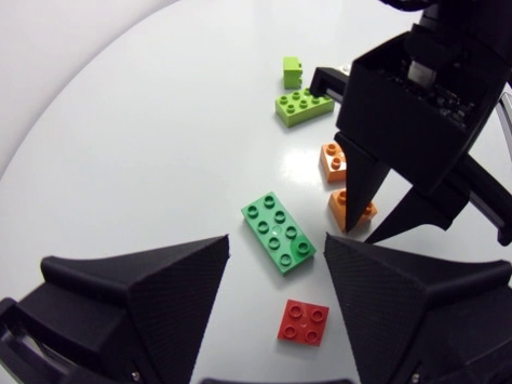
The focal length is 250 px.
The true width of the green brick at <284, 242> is 32mm.
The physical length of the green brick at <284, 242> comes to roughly 62mm.
